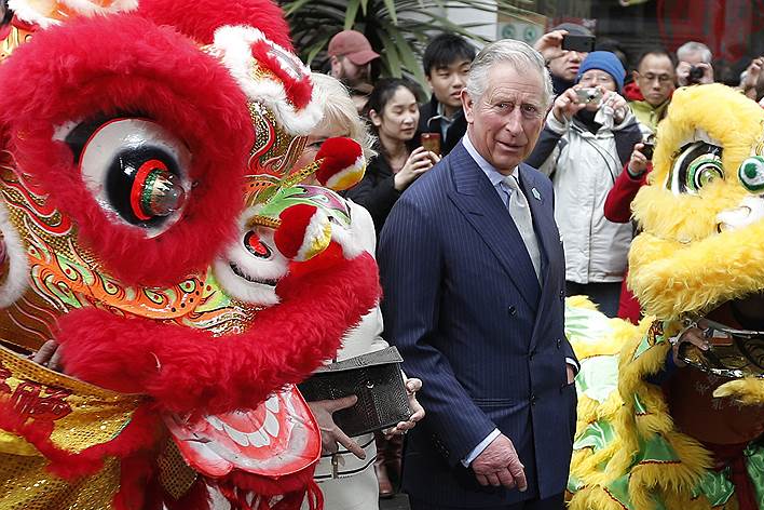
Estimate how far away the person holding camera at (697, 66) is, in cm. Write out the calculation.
Opposite edges: (694, 41), (694, 84)
True size ≈ 25.9 cm
Size in pixels = 84 - 41 = 43 px
Focal length ≈ 1220 px
Distance = focal length * true size / size in pixels = 1220 * 25.9 / 43 = 734.8 cm
